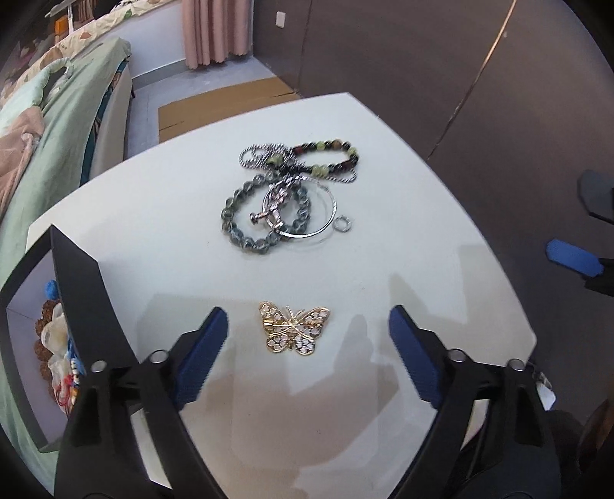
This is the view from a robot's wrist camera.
Operator: Which is farther away in this picture, the spot at column 429, row 69 or the spot at column 201, row 94? Answer in a sentence.
Robot: That would be the spot at column 201, row 94.
Operator: Which is farther away in this picture, the spot at column 274, row 356 or the spot at column 152, row 180? Answer in a sentence.
Robot: That would be the spot at column 152, row 180.
Operator: Which is farther away in this picture, the spot at column 165, row 283 or the spot at column 261, row 143? Answer in a sentence.
Robot: That would be the spot at column 261, row 143.
Operator: Tell me the distance from the camera to the spot at column 401, row 131. Tell me briefly.
Robot: Roughly 0.607 m.
Operator: Say how far the spot at column 429, row 69 is from the spot at column 401, row 131. Tell me briefly.
Robot: Straight line: 0.224 m.
Operator: What is the Euclidean distance between the spot at column 201, row 94 and the spot at column 261, row 143? Tell me briefly.
Robot: roughly 1.167 m
